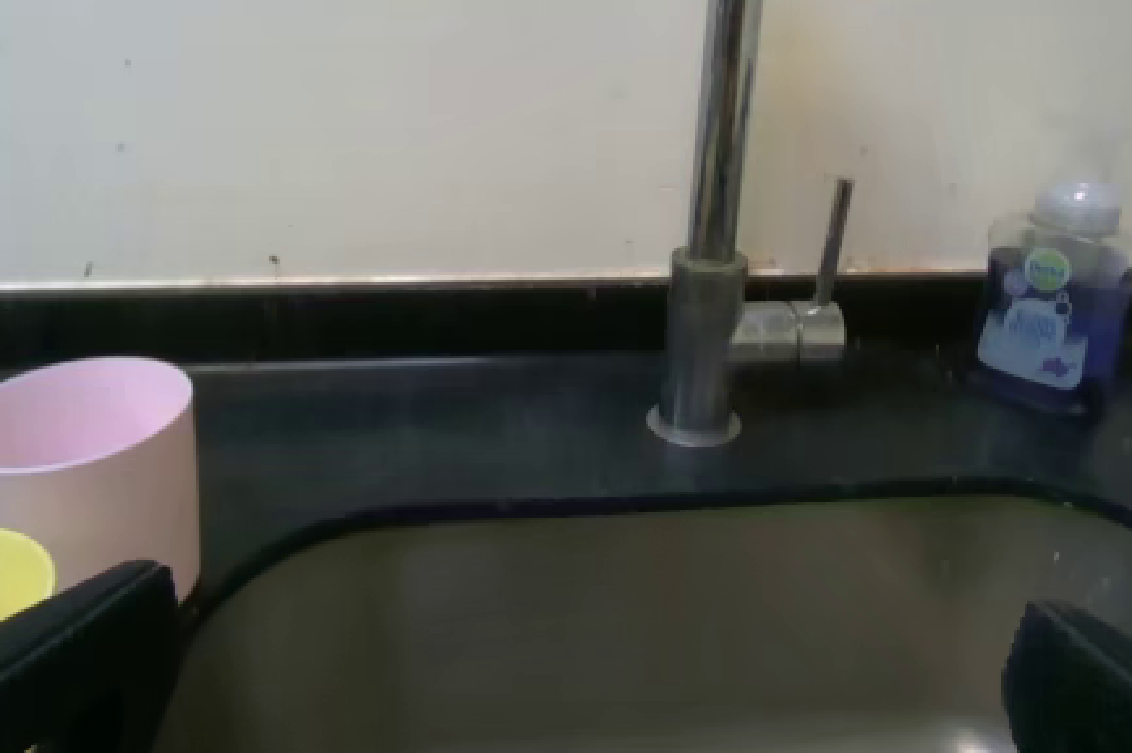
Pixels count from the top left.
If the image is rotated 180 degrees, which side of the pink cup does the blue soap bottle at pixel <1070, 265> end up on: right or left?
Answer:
left
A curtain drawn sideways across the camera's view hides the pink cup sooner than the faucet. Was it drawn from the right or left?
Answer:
left
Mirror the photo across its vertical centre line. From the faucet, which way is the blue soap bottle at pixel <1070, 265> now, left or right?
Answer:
left
